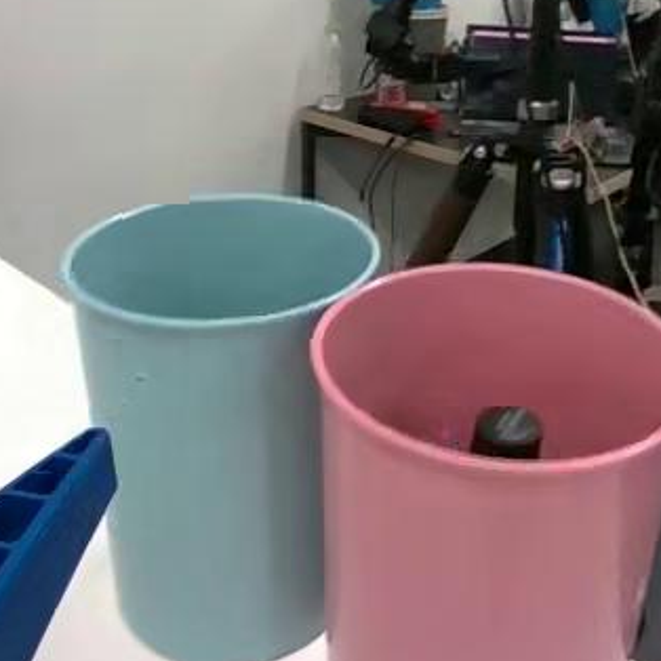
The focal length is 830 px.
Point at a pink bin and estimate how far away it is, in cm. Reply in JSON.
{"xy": [478, 651], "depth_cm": 32.2}
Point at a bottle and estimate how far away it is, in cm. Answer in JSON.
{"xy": [331, 93], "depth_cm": 205.7}
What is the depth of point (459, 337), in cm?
44.0
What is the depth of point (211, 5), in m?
1.728
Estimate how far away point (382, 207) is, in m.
2.304
